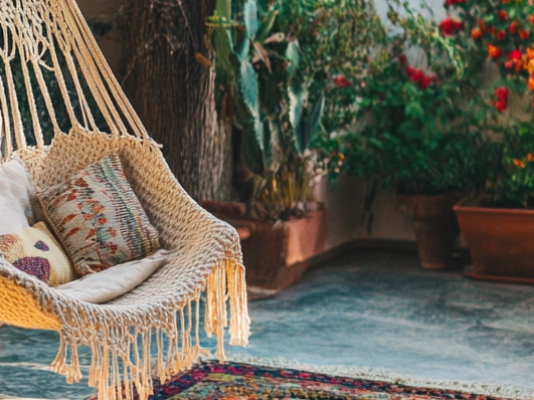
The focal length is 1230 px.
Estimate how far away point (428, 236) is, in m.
4.94
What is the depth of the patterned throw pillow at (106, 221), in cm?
303.7
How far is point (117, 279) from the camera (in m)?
2.77
